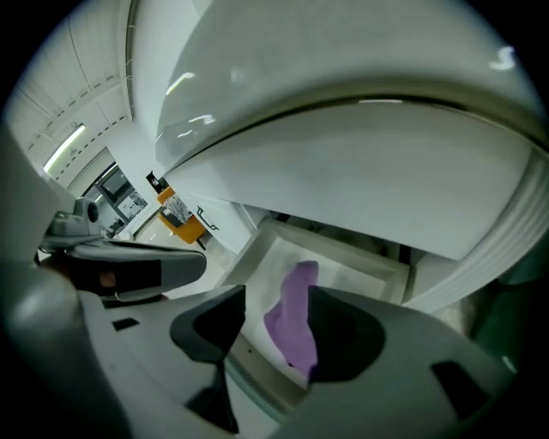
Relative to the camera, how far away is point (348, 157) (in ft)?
0.20

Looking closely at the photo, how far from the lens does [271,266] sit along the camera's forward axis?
0.856 feet

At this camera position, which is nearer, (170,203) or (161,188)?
(170,203)

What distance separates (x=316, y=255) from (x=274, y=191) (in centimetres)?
16.5

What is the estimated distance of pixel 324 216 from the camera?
0.360 ft

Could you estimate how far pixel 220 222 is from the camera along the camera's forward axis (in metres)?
0.38

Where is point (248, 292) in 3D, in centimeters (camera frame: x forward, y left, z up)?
(24.3, 5.6, -14.6)

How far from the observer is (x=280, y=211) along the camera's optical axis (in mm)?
145

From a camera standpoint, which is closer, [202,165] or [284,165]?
[284,165]

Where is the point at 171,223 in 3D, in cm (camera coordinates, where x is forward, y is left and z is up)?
(87.9, 83.4, -1.6)

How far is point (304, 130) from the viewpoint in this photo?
0.07 meters

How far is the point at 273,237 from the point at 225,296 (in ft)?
0.72

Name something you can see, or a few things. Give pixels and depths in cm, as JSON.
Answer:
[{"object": "open drawer", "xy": [334, 249], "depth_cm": 18.4}]

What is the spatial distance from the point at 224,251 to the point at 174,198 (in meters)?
0.61

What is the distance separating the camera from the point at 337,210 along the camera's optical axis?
0.10 m

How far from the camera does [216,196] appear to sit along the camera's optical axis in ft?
0.79

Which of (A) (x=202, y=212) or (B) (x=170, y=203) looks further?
(B) (x=170, y=203)

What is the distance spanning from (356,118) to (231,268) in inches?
9.96
